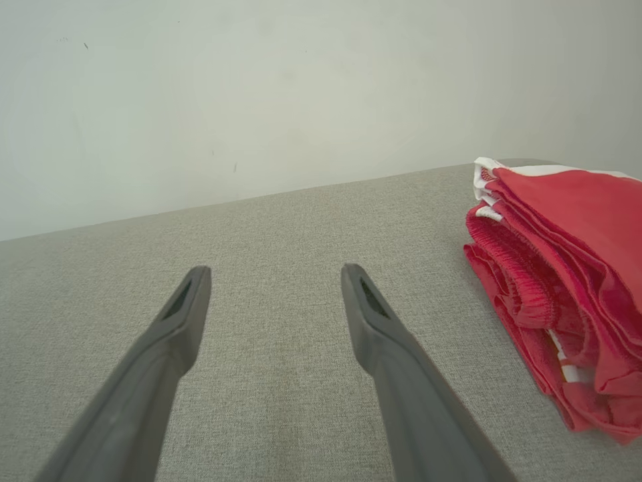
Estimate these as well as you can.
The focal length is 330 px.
For my depth test, please say which of the spot at pixel (x=246, y=58) and the garment seen at (x=600, y=281) is the farther object. Answer: The spot at pixel (x=246, y=58).
Which one is deeper in the image, the spot at pixel (x=313, y=461) or the spot at pixel (x=453, y=95)? Answer: The spot at pixel (x=453, y=95).
Distance from the spot at pixel (x=497, y=310) to the garment seen at (x=600, y=281)? Answer: 8.1 centimeters.
Need depth of the spot at pixel (x=217, y=199) from the camera. Answer: 65.6 centimeters.
Can you tell how far the spot at pixel (x=186, y=117) is from the camera? Answer: 57.9 centimeters.
What's the distance to the spot at pixel (x=226, y=146) from the camera position? Answer: 60.9 centimeters.
